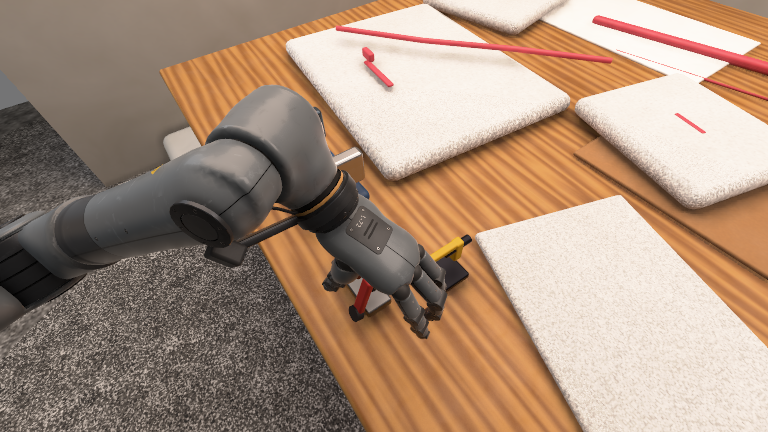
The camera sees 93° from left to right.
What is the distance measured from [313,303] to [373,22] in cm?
101.5

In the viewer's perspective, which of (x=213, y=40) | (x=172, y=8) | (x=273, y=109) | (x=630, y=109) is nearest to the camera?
(x=273, y=109)

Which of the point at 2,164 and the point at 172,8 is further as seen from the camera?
the point at 2,164

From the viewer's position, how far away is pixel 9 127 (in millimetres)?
2309

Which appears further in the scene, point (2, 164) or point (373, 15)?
point (2, 164)

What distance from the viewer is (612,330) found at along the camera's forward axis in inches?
23.49

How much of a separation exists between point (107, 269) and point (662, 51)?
2277 millimetres

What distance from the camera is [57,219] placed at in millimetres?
355

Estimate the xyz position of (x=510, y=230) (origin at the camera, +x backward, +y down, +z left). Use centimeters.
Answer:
(-72.8, 2.9, -25.1)

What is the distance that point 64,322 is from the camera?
4.829 feet

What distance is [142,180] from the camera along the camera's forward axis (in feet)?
0.904

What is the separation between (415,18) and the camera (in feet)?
4.145

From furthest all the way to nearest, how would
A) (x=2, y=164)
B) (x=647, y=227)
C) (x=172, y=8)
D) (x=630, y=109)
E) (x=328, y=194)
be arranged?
1. (x=2, y=164)
2. (x=172, y=8)
3. (x=630, y=109)
4. (x=647, y=227)
5. (x=328, y=194)

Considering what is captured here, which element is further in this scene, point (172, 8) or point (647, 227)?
point (172, 8)

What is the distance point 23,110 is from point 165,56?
5.011 feet

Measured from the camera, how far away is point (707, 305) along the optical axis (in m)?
0.618

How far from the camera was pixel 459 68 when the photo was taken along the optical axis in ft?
3.451

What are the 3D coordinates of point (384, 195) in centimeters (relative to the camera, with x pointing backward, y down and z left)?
(-82.2, -4.6, -0.1)

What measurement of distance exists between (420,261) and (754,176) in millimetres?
810

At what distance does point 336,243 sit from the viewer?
33.1cm

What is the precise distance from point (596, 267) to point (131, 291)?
1714mm

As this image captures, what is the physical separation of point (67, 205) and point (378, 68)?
87.0 centimetres

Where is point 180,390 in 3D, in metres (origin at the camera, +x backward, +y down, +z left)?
(-1.296, 0.616, 0.718)
